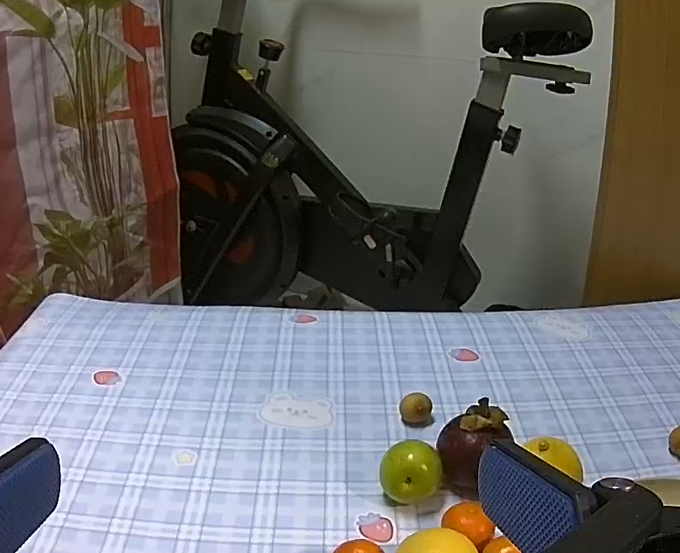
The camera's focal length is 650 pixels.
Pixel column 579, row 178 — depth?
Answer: It's roughly 135.1 cm from the lens.
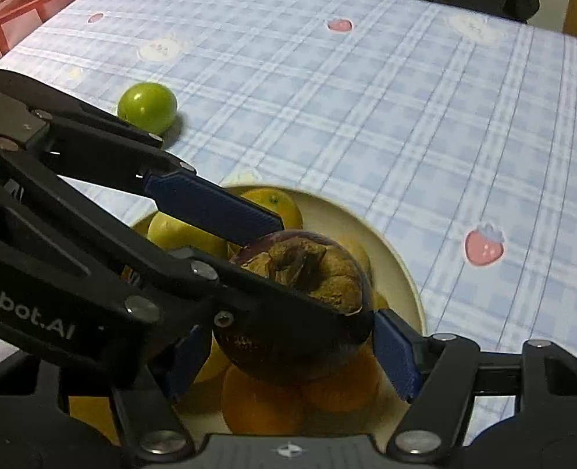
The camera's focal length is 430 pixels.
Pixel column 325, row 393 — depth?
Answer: It's roughly 16.2 cm from the lens.
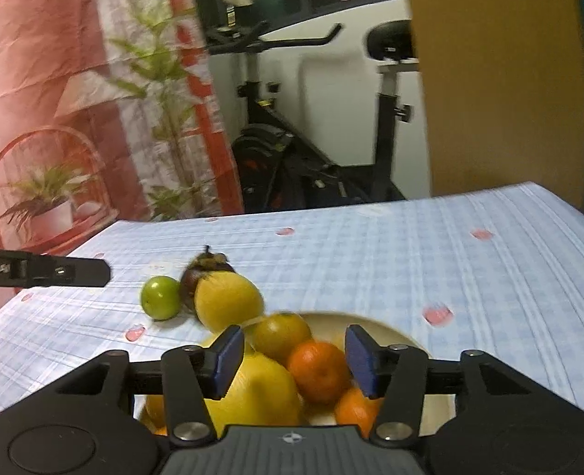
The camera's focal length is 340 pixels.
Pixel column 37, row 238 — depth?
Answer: It's roughly 80.4 cm from the lens.
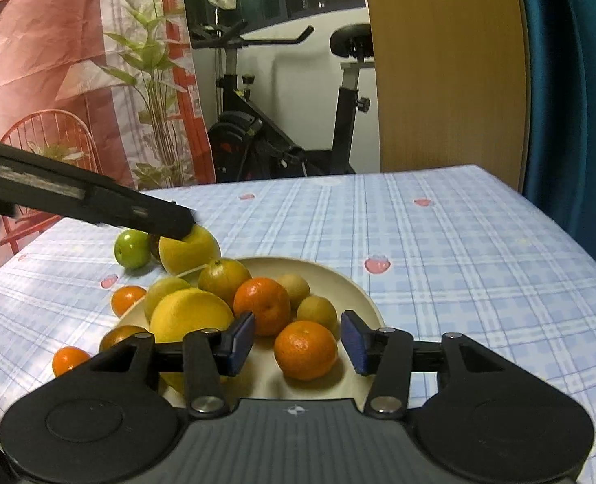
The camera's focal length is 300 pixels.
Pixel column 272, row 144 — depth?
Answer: It's roughly 116.4 cm from the lens.
